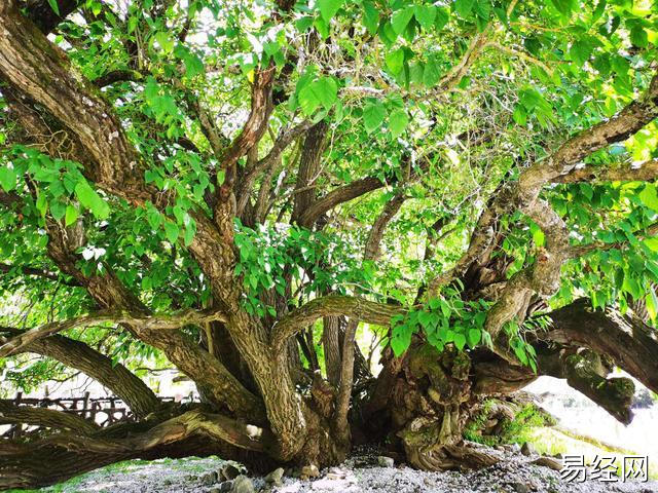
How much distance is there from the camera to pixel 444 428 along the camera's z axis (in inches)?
162

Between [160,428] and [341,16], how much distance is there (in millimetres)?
3324

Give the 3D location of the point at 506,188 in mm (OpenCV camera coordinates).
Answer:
(885, -290, 2305)

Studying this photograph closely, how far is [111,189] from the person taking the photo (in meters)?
2.49

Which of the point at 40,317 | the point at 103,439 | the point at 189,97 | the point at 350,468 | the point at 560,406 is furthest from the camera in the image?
the point at 560,406

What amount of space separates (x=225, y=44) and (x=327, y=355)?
3.33 m

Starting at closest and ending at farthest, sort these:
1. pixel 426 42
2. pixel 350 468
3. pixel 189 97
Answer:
pixel 426 42
pixel 189 97
pixel 350 468

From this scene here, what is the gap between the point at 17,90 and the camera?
225 cm

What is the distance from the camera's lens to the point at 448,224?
208 inches

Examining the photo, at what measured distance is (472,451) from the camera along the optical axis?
4395mm

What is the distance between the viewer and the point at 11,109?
2227 mm

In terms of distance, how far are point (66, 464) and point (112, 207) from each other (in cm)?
200

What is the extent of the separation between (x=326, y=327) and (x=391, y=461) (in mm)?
1445

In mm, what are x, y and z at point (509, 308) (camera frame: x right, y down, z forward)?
(1107, 381, 2834)

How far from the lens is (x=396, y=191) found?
4172 millimetres

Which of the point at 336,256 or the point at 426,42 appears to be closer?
the point at 426,42

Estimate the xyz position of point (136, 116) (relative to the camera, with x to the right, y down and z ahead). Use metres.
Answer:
(-1.37, -0.92, 3.28)

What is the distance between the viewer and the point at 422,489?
3.85 meters

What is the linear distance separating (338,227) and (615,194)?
11.6 ft

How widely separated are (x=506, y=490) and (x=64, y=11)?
479 cm

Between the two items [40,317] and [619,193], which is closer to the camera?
[619,193]

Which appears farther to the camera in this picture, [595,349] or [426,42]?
[595,349]

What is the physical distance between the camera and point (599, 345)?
334 cm
